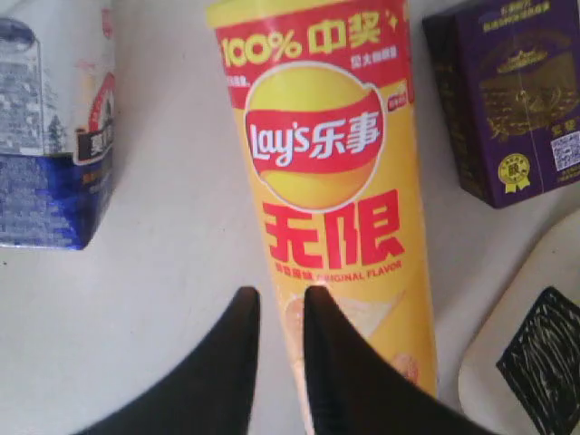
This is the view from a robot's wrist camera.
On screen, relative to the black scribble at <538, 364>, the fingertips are higher.
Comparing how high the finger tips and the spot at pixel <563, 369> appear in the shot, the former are higher.
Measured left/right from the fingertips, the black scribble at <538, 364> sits 4.5 inches right.
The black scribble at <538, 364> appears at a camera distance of 8.0 inches.
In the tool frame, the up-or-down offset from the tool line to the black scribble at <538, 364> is 2.7 inches down.
